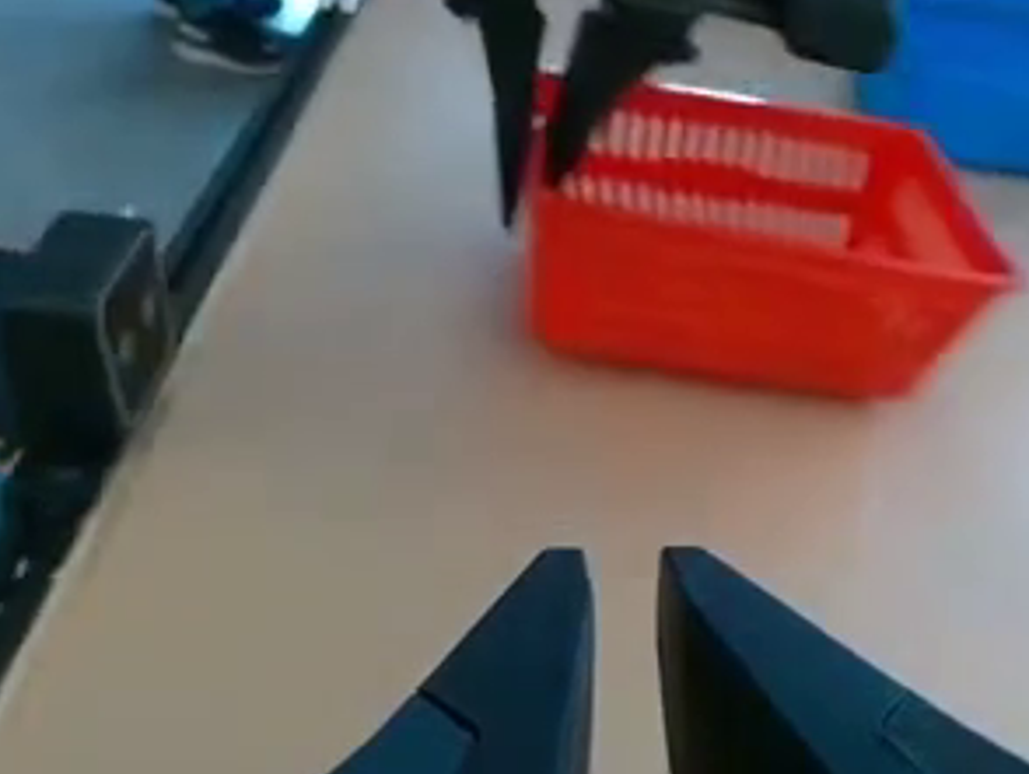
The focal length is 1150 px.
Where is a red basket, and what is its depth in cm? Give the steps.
Position in the image: (768, 250)
Endpoints: (529, 207), (1013, 282)
Apparent size = √((1013 - 529)² + (282 - 207)²) = 490 px
Real size ≈ 14.5 cm
Distance from the camera = focal length · real size / apparent size = 1150 · 14.5 / 490 = 34.0 cm
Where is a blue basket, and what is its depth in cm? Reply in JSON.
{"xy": [1016, 75], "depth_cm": 48.1}
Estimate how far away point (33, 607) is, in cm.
27.4
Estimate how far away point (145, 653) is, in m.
0.268
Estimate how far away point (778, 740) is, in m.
0.071
